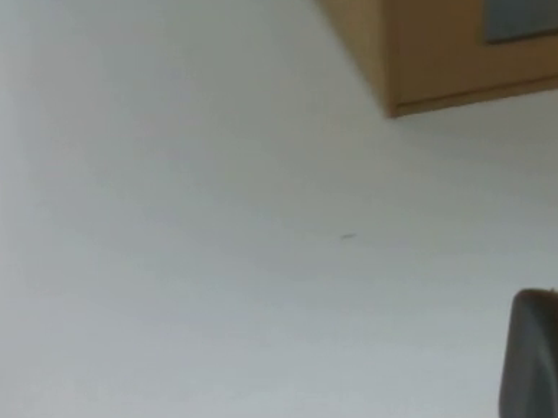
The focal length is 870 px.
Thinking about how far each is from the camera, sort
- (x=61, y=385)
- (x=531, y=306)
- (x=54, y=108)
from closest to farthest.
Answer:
(x=531, y=306) → (x=61, y=385) → (x=54, y=108)

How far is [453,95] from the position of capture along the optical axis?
1.450 feet

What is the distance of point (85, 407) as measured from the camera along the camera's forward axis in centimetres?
31.7

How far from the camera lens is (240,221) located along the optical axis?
391 mm

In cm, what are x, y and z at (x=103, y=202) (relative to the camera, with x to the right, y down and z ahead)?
(-8.3, -0.3, 41.0)

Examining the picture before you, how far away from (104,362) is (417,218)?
0.145m

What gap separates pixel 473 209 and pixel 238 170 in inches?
4.38

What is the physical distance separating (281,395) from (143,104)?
0.705 feet

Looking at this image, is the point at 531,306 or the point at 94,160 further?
the point at 94,160

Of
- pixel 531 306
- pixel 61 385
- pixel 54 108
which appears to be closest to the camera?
pixel 531 306

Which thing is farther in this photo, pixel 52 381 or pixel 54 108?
pixel 54 108

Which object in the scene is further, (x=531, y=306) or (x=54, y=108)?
(x=54, y=108)

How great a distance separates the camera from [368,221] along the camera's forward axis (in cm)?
38.3

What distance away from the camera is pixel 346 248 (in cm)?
37.1

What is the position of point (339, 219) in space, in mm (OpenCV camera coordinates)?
(27, 5, 386)

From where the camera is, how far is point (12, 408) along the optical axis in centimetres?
32.0

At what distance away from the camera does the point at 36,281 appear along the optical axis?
1.220ft

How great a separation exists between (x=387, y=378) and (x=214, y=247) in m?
0.100

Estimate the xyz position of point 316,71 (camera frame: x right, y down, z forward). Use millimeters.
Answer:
(21, -77, 485)

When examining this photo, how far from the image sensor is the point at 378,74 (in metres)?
0.438

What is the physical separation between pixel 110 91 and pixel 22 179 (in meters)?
0.083

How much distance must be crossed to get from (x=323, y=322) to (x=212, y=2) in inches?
11.52

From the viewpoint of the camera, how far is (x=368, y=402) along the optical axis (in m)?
0.310
